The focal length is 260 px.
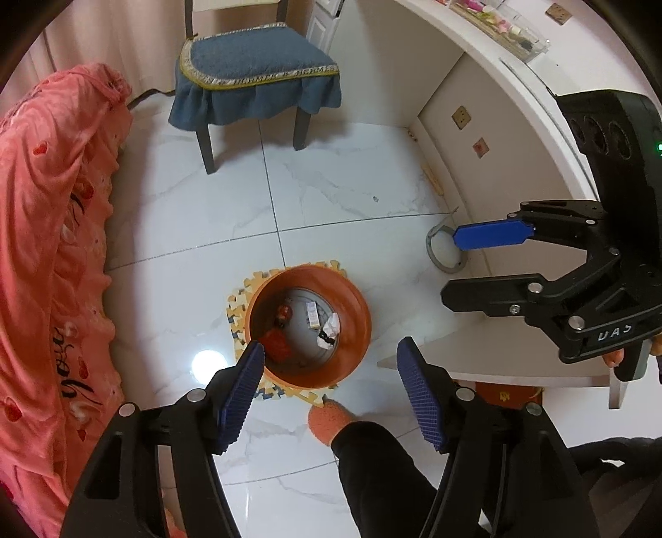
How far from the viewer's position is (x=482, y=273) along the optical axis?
0.913 metres

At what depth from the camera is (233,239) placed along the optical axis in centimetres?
76.8

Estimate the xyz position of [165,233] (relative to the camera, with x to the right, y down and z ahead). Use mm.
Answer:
(-546, -170, 715)

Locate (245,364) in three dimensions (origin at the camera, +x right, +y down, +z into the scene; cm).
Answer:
(-3.4, 3.3, 9.8)

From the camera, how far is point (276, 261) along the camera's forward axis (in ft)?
2.570

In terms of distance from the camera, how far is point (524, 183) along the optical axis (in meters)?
0.630

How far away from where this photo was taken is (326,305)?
2.179 feet

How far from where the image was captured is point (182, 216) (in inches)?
29.21

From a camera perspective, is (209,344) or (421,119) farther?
(421,119)

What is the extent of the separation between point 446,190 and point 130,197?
4.289ft

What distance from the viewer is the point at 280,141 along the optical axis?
895 mm

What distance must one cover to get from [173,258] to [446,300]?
816mm

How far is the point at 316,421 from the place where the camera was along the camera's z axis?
0.659 meters

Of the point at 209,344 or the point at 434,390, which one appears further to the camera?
the point at 209,344

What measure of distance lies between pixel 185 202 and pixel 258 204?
0.269 metres

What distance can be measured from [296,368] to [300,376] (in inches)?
1.56

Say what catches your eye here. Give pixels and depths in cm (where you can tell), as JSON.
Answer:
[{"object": "blue cushion cover", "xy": [252, 62]}, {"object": "white marble-look floor tiles", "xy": [343, 182], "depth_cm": 90.9}, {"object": "white worktop", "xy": [550, 120]}, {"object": "orange fuzzy slipper", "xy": [326, 421], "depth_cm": 65.0}, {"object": "orange trash bin", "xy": [355, 308], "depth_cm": 50.7}, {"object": "crumpled red wrapper", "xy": [278, 345], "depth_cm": 60.4}]
